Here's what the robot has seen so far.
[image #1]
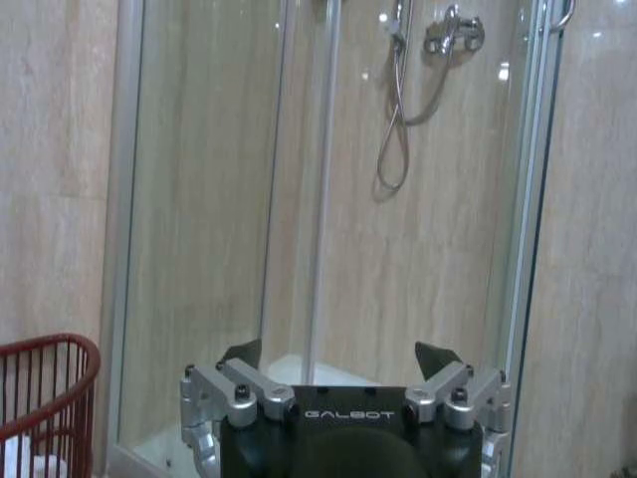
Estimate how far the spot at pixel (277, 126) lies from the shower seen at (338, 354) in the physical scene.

0.919 m.

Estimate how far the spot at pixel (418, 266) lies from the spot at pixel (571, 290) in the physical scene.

0.491 m.

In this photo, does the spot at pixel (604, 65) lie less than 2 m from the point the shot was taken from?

Yes.

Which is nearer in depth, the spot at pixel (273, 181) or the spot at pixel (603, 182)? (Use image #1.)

The spot at pixel (273, 181).

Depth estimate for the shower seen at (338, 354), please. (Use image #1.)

1.326 m.

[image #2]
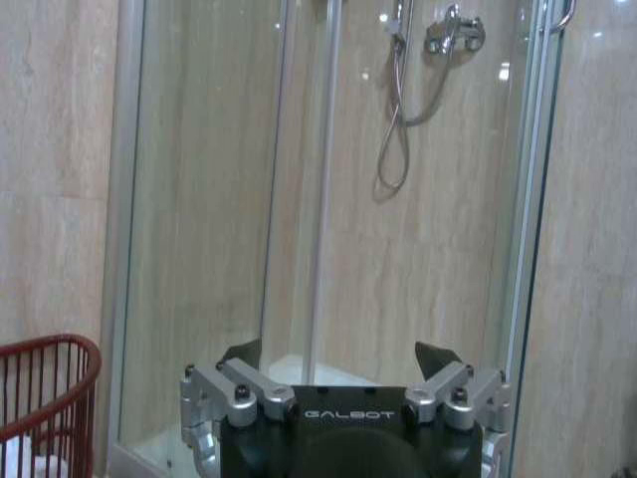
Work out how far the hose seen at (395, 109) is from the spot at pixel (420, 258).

0.455 m.

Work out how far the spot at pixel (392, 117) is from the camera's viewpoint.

1.303 m.

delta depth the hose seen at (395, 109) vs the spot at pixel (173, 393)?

0.641 m.

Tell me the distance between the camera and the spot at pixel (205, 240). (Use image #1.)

0.623 m.

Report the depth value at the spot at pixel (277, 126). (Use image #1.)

0.561 m.

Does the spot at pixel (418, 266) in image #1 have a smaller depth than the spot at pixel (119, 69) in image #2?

No.

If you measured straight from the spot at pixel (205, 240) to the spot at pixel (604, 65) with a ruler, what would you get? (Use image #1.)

1.282 m.

